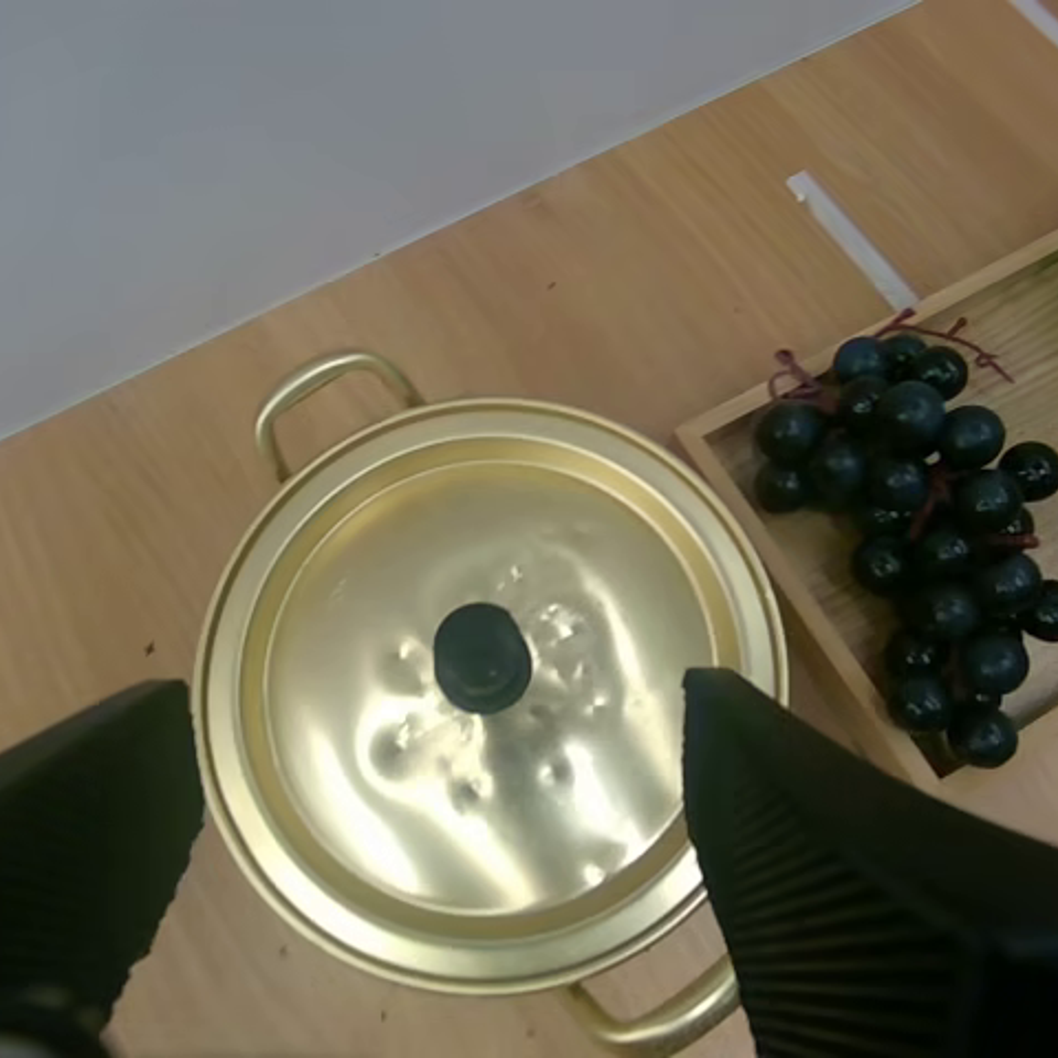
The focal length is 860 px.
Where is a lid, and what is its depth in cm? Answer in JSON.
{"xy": [371, 730], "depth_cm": 24.0}
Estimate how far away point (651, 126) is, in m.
0.412
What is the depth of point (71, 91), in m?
0.257
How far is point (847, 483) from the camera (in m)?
0.297
